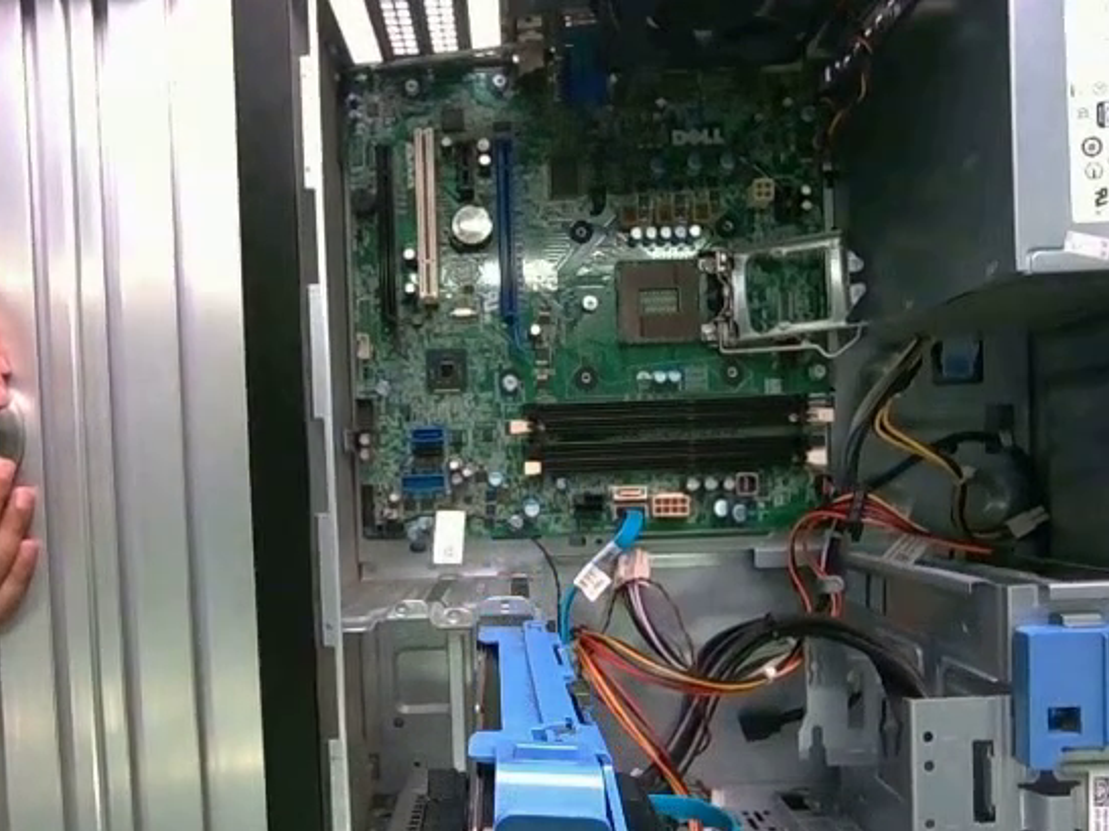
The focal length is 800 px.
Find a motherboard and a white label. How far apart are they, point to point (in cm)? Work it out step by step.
Motherboard: at (548, 221), depth ≈ 41.2 cm
White label: at (1107, 789), depth ≈ 26.6 cm
Offset across the image ≈ 29.8 cm
Depth offset = 41.2 − 26.6 = 14.6 cm
Distance = √(offset across the image² + depth offset²) = √(29.8² + 14.6²) = 33.2 cm
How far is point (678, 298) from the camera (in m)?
0.41
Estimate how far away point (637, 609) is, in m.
0.40
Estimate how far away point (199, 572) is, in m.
0.44
